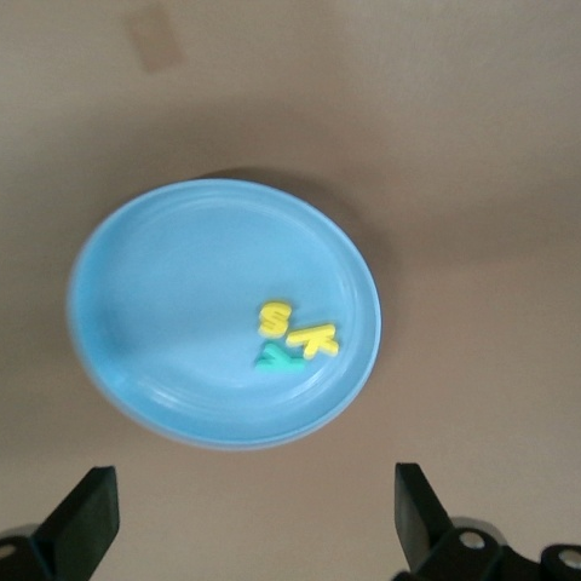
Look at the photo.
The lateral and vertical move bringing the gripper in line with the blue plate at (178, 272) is 6.1 centimetres to the left and 6.5 centimetres up.
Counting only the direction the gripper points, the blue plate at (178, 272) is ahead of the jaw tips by 14.4 centimetres.
